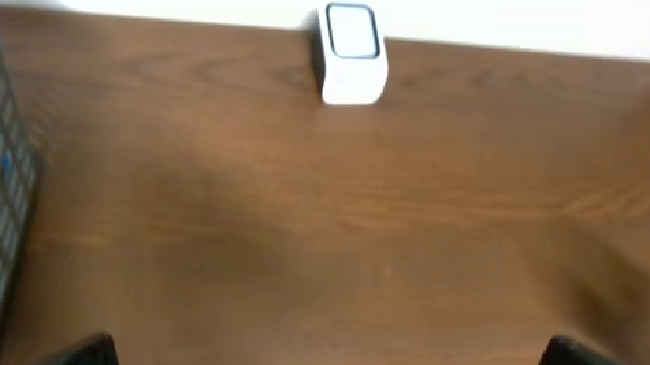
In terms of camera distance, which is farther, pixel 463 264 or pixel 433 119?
pixel 433 119

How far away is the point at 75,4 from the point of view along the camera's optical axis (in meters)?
0.591

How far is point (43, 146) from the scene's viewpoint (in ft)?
1.575

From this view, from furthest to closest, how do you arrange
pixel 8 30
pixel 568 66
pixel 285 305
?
pixel 568 66 → pixel 8 30 → pixel 285 305

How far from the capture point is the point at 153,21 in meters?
0.620

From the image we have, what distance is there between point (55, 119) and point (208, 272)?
25.2cm

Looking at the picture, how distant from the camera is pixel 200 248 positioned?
461mm

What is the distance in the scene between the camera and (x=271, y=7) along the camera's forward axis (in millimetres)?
648

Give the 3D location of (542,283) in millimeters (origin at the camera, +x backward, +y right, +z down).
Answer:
(-540, 268, 125)

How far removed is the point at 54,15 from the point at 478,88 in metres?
0.614

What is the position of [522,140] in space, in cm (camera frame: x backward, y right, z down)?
(-67.3, 29.8, -6.4)

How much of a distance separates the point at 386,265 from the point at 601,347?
275mm

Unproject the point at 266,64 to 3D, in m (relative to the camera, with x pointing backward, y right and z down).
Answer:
(-0.628, -0.082, -0.164)

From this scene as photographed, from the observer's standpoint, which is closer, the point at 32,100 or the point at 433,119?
the point at 32,100

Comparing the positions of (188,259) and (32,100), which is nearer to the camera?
(188,259)

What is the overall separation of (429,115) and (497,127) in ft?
0.370

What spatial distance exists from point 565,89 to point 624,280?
1.159 feet

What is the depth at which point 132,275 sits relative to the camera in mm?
430

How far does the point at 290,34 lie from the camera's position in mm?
673

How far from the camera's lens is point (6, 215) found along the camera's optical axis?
36.7cm

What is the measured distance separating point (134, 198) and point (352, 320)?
10.39 inches

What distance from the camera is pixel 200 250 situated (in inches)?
18.08

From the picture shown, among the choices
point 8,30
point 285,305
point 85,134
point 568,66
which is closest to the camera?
point 285,305
